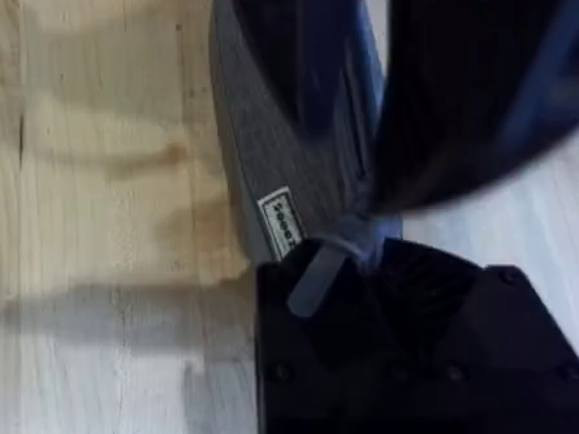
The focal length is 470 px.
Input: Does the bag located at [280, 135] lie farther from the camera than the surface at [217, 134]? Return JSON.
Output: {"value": false}
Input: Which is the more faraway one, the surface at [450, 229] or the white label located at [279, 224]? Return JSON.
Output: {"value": "surface at [450, 229]"}
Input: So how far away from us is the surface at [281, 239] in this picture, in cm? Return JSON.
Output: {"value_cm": 21.1}
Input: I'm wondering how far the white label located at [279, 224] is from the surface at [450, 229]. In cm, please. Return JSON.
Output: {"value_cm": 12.8}
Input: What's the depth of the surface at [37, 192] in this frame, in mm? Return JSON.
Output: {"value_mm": 249}
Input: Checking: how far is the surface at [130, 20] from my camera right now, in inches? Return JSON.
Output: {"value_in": 11.3}
